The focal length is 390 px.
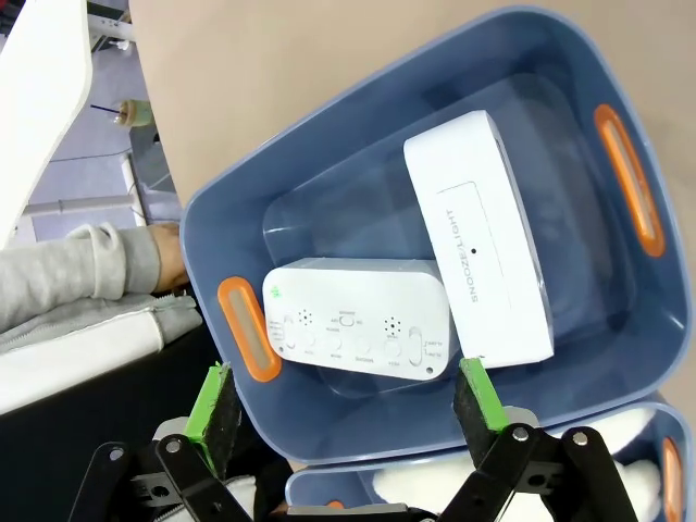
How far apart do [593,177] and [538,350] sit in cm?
12.1

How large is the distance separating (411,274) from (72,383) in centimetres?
32.5

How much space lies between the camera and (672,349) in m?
0.14

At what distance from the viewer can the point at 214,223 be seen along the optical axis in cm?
27.7

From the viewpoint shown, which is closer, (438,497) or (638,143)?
(638,143)

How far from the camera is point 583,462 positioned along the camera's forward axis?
7.9 cm

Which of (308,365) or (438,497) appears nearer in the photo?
(438,497)

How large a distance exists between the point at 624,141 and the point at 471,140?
8.0 centimetres

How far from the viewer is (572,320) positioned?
236 mm

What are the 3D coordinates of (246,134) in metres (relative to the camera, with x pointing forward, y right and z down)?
(0.333, -0.091, -0.119)

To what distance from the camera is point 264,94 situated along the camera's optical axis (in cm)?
31.9

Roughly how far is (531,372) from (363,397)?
5.52 inches

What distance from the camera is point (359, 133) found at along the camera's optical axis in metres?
0.25

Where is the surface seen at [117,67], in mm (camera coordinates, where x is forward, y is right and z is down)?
(1493, -1100, -954)

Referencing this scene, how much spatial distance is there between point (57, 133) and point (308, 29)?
53.3cm

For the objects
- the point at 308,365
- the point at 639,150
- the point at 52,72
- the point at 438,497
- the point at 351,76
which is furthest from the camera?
the point at 52,72

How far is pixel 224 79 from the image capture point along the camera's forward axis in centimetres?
33.5

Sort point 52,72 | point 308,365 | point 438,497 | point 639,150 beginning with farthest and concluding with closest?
point 52,72 > point 308,365 > point 438,497 > point 639,150

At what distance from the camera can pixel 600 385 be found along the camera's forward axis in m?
0.17

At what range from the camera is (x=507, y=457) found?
0.278 ft

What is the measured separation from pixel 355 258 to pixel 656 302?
21.1 centimetres

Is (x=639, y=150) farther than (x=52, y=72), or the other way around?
(x=52, y=72)

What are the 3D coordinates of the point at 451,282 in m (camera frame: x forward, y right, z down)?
(0.194, 0.053, 0.008)
